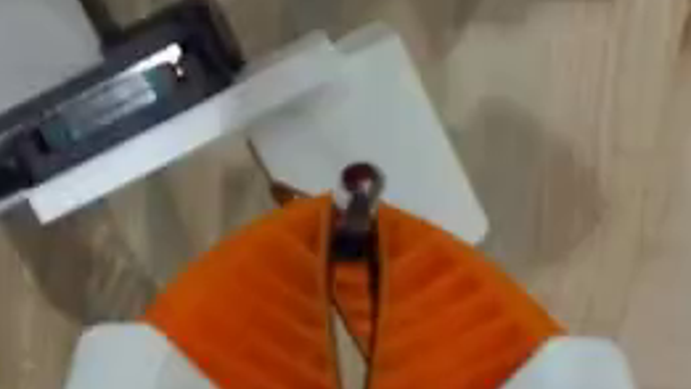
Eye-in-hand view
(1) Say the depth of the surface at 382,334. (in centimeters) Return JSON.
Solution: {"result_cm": 16.8}
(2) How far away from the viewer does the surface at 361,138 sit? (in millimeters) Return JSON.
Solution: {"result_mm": 218}
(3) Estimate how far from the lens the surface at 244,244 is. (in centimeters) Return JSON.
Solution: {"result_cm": 17.7}
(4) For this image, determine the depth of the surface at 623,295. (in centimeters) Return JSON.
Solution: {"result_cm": 41.6}
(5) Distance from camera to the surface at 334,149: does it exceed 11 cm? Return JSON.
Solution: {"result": true}
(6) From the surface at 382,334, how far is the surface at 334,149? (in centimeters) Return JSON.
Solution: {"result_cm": 6.1}
